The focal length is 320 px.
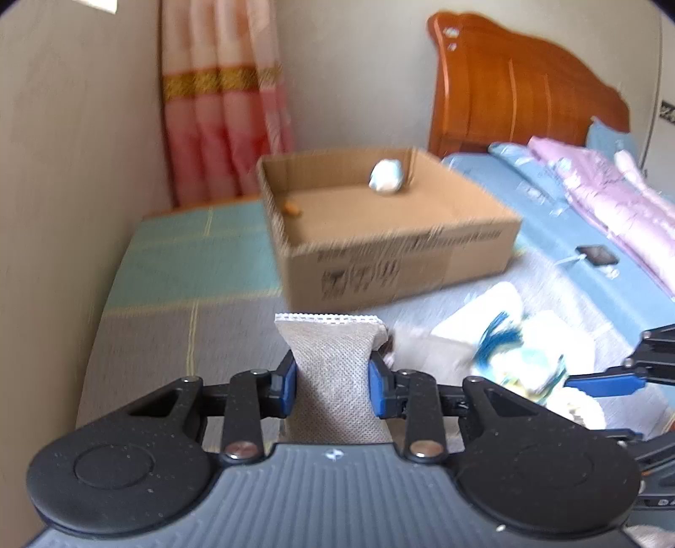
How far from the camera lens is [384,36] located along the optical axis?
92.3 cm

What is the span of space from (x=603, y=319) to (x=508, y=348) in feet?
0.653

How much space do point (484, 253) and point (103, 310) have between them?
0.431 metres

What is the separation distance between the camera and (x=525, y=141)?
112.4cm

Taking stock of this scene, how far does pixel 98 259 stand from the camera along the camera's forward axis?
0.995 ft

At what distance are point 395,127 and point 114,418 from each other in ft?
4.456

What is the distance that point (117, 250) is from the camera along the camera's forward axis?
35.9 centimetres

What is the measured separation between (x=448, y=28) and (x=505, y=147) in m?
0.541

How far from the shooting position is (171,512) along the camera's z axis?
39 mm

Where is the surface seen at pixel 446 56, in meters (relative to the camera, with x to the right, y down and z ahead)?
(0.424, -0.855, 0.894)

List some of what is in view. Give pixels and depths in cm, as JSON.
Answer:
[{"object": "grey fabric pouch", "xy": [335, 366], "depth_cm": 13.6}, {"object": "bed", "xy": [168, 337], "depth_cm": 25.9}]

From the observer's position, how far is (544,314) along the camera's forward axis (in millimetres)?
291

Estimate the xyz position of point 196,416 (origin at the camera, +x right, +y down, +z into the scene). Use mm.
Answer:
(-39, 37, 77)

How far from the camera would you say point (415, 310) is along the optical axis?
0.971 feet

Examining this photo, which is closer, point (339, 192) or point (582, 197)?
point (339, 192)

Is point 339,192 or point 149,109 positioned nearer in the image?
point 339,192

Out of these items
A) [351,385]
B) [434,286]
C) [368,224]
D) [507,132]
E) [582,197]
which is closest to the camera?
[351,385]

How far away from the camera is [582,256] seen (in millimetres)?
591
